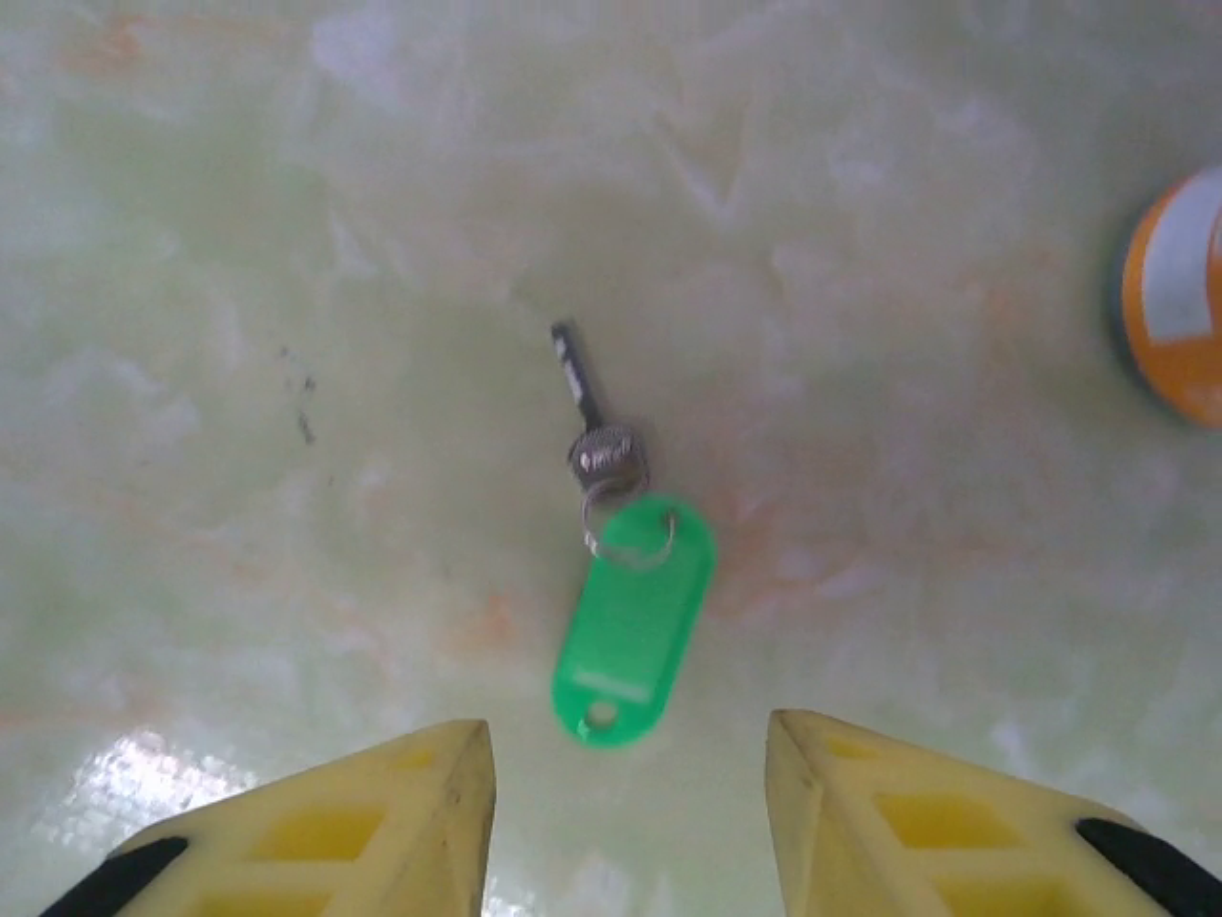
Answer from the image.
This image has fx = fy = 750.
Question: Compared with 36mm, is the green tag narrower? (Y/N)
Answer: Y

Question: From what you can see on screen, is the silver key up or down from the green tag?
Answer: up

